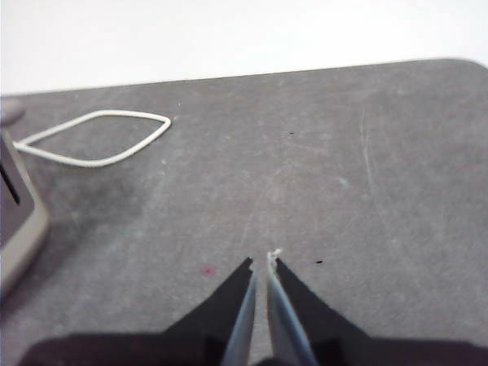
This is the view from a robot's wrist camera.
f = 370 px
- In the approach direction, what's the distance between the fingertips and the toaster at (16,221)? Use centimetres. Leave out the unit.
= 13.7
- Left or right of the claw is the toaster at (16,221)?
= left
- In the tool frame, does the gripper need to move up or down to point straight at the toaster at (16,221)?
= down
